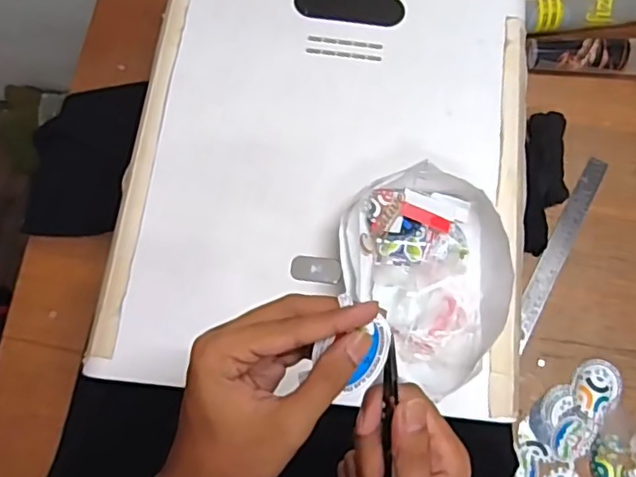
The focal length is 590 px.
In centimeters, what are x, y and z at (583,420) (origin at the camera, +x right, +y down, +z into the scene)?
(31.4, 21.5, 69.1)

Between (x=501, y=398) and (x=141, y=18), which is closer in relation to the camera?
(x=501, y=398)

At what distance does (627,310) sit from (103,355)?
61.2cm

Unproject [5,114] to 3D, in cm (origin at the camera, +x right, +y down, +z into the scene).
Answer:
(-83.8, -33.4, 161.5)

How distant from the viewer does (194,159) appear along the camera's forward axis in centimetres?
59.8

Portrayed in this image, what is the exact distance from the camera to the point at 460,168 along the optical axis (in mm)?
594

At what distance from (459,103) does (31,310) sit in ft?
1.790

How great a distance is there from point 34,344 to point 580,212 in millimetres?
697

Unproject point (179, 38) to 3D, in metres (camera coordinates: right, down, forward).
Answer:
(-0.148, -0.215, 0.631)

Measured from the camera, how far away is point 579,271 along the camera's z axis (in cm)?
74.2

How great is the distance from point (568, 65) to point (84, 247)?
684 mm

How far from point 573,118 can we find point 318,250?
0.463 meters

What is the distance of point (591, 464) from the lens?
2.243 feet

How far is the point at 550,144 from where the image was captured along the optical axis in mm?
759

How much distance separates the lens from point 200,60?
622 mm

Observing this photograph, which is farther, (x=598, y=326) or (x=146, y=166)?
(x=598, y=326)

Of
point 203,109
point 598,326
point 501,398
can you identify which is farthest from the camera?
point 598,326

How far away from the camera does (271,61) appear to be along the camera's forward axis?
2.054 ft

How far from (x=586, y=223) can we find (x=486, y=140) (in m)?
0.248

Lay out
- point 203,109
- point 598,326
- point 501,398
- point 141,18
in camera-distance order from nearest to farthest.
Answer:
1. point 501,398
2. point 203,109
3. point 598,326
4. point 141,18

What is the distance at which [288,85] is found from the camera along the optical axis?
62.0cm

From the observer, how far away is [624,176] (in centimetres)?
77.0
